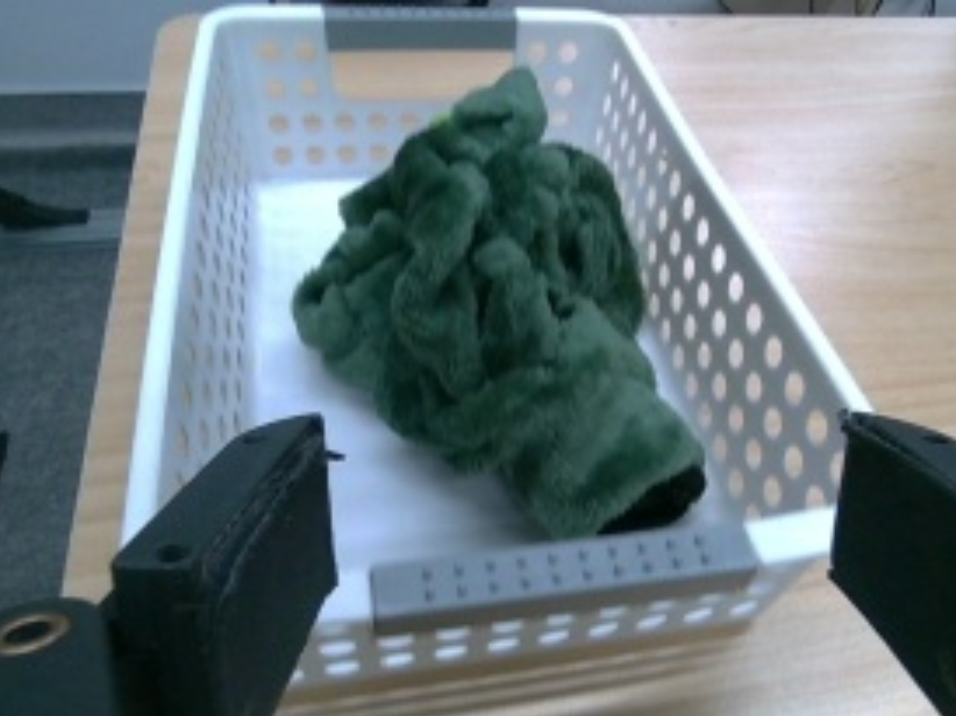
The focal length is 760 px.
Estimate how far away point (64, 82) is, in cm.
133.3
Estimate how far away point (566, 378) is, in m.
0.199
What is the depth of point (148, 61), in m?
1.341
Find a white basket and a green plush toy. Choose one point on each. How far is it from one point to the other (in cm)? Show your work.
White basket: pixel (280, 144), depth ≈ 33.3 cm
Green plush toy: pixel (472, 295), depth ≈ 20.2 cm
Offset across the image ≈ 12.6 cm
Depth offset = 33.3 - 20.2 = 13.1 cm
Distance = √(offset across the image² + depth offset²) = √(12.6² + 13.1²) = 18.2 cm
